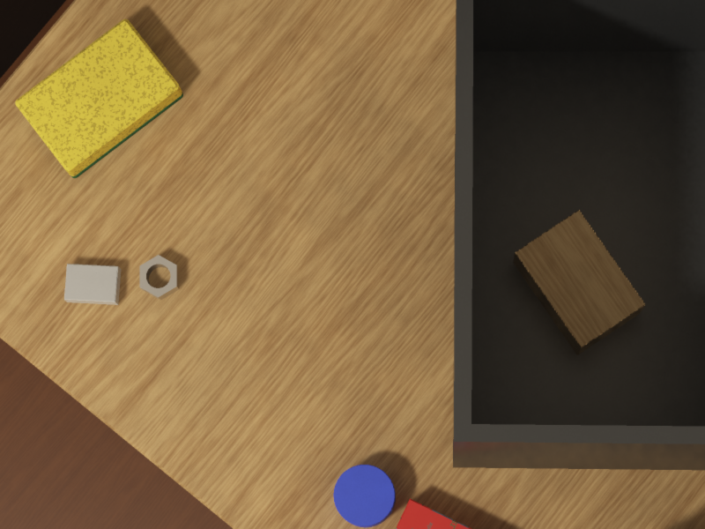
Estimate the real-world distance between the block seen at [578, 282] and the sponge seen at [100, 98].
~0.4 m
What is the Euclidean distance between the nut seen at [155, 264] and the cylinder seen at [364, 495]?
~0.2 m
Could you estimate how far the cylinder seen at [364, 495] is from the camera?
~1.4 m
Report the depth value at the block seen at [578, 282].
~1.4 m
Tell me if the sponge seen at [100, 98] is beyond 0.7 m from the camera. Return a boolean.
true
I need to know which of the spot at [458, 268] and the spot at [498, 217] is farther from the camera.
the spot at [498, 217]
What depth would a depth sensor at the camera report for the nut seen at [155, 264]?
~1.4 m
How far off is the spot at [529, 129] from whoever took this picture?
~1.4 m
